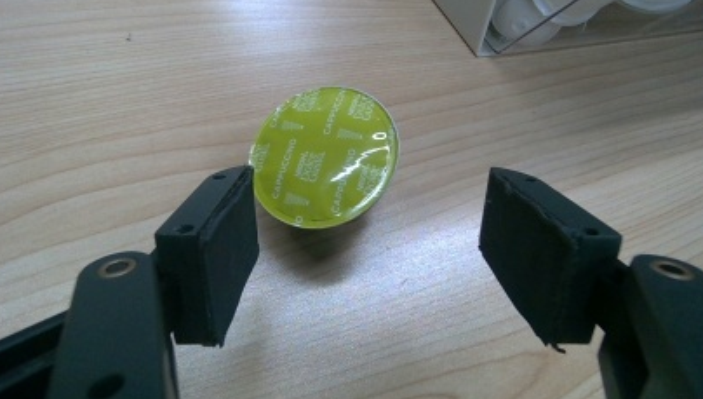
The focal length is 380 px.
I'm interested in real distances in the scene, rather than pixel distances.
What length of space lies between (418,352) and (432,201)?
0.065m

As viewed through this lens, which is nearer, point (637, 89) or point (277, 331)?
point (277, 331)

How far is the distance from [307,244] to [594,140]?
16.8 cm

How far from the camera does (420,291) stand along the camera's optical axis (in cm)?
14.4

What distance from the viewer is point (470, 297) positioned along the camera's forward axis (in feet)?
0.479

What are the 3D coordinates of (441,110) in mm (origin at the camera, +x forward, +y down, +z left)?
(200, -47, -47)

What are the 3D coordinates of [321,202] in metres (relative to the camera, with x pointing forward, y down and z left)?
(0.120, 0.001, 0.010)

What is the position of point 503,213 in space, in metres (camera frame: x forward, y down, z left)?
(0.096, 0.004, -0.039)

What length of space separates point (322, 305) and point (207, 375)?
43 mm

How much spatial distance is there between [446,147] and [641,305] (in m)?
0.133

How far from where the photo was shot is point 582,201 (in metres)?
0.181

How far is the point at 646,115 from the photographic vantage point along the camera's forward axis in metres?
0.224

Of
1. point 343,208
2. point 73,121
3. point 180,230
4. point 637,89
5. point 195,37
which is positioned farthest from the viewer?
point 637,89

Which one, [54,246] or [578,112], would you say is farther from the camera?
[578,112]

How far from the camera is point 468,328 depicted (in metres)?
0.140

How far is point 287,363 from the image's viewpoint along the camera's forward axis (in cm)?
12.4

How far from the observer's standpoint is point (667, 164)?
0.669 feet

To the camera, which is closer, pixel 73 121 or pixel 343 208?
pixel 343 208

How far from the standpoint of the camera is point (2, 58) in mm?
176

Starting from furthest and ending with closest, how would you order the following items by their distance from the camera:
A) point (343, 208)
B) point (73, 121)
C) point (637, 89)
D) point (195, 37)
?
point (637, 89), point (195, 37), point (73, 121), point (343, 208)

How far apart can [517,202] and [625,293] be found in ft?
0.095

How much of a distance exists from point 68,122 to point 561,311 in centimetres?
19.4

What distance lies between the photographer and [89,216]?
141 millimetres
